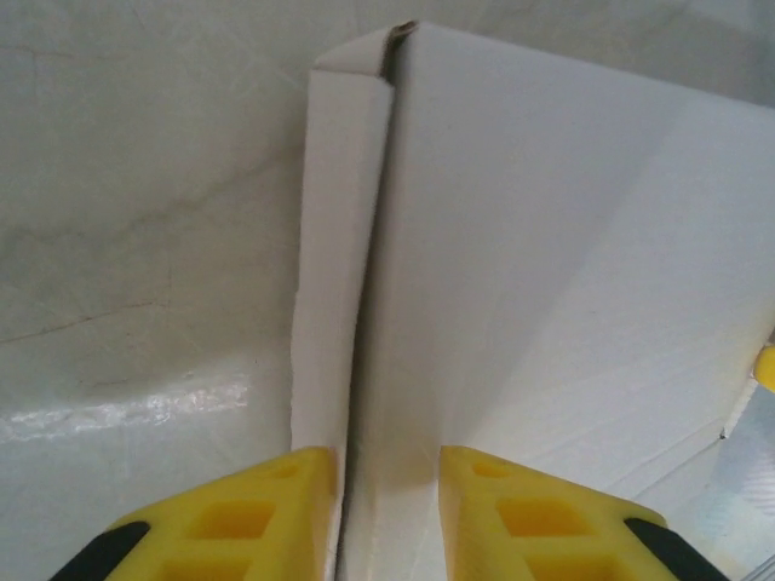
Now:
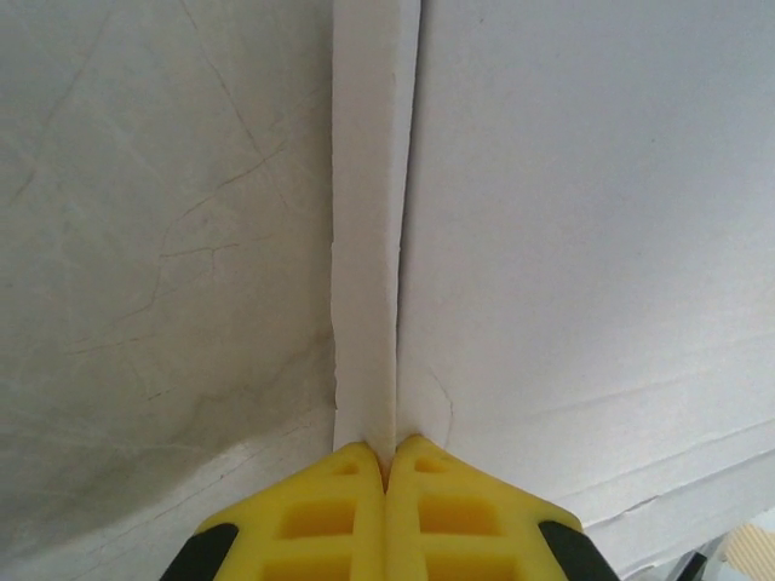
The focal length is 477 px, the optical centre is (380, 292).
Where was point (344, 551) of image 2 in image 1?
on the gripper
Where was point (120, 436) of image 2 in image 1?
out of view
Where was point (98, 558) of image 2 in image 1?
out of view
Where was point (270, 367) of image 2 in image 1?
[112, 218]
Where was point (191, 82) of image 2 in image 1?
out of view
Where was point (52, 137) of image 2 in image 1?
out of view
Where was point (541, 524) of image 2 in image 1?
on the gripper
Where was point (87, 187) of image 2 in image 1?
out of view
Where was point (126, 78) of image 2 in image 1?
out of view
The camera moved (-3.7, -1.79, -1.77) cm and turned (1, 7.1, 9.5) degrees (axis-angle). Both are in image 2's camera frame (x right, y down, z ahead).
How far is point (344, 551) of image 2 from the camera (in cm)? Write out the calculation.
Same point in image 1: it moves with the camera, so can't triangulate
Depth by eye ≈ 5.7 cm
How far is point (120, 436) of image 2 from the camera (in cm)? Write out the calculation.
Same point in image 1: out of view, so can't triangulate
Depth by eye ≈ 7.9 cm
